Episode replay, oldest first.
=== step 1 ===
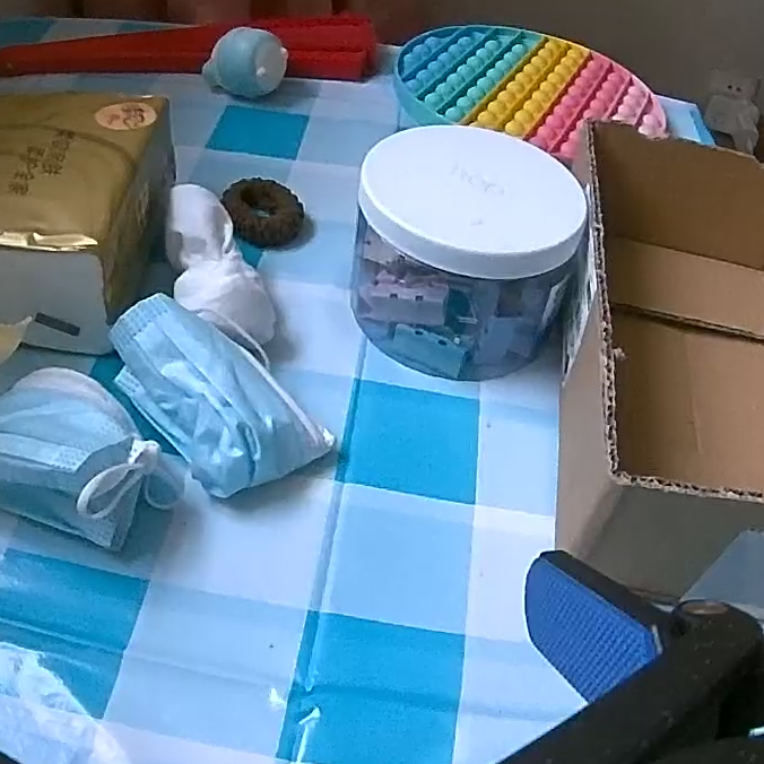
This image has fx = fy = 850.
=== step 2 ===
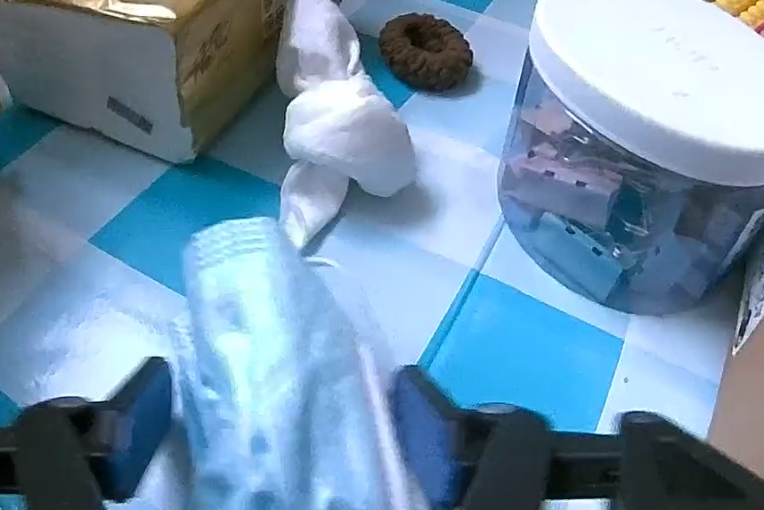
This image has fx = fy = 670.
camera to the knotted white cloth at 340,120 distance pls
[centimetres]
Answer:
20.0
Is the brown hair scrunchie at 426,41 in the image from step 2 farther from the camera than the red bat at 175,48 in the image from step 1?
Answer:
No.
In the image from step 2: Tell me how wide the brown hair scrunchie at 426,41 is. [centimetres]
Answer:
4.0
